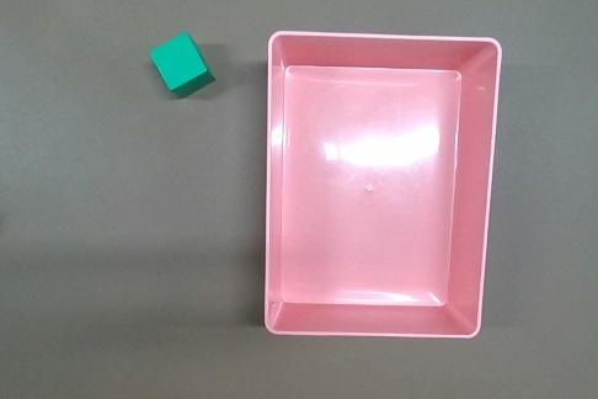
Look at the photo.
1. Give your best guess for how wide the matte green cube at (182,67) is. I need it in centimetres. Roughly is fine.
5 cm
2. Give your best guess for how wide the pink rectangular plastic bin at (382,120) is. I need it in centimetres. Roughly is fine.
25 cm
